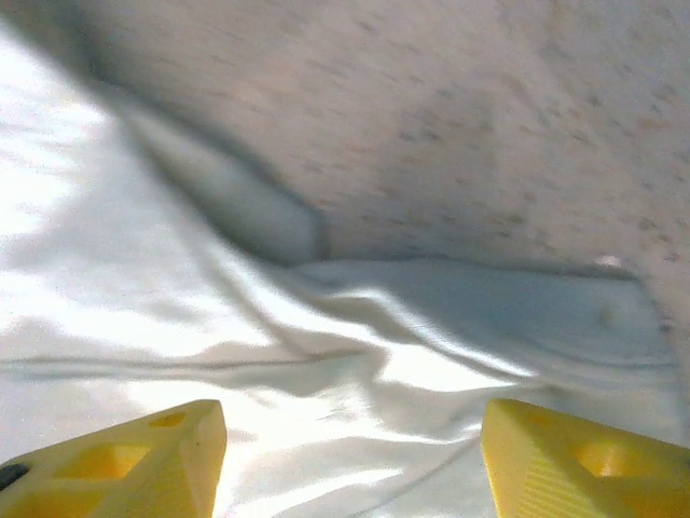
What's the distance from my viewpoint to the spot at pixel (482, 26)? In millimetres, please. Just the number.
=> 113
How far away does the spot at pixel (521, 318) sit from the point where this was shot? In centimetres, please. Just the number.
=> 13.2
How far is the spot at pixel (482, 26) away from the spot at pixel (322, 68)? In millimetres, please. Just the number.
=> 46
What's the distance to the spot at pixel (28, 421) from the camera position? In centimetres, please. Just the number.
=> 19.5
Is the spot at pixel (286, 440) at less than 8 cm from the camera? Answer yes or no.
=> no
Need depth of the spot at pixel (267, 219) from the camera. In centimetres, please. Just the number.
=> 14.2
